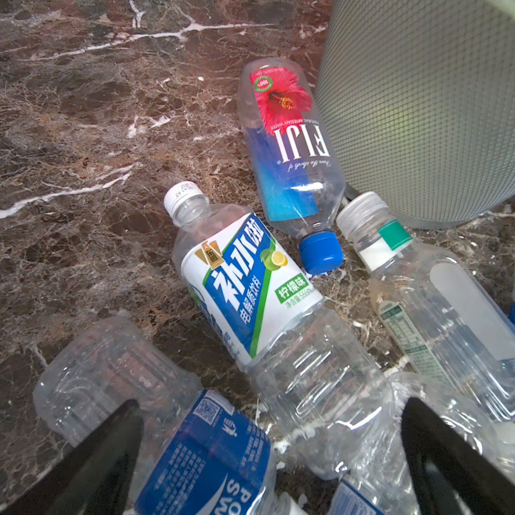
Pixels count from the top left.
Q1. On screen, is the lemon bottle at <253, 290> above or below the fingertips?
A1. The lemon bottle at <253, 290> appears above the fingertips in the picture.

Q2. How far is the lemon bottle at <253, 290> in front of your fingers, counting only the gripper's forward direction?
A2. The lemon bottle at <253, 290> lies ahead of the gripper tips, along the gripper axis, by 3.2 in.

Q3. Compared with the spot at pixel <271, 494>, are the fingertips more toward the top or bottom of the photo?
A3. The fingertips are closer to the top edge than the spot at pixel <271, 494>.

